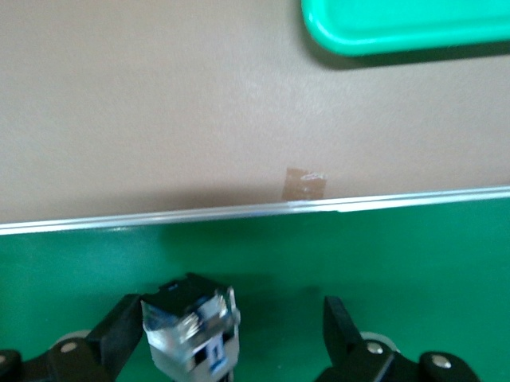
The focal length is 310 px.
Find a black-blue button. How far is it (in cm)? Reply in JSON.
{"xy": [192, 329], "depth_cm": 13.1}
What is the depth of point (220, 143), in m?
0.218
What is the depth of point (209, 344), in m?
0.135
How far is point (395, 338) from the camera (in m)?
0.159
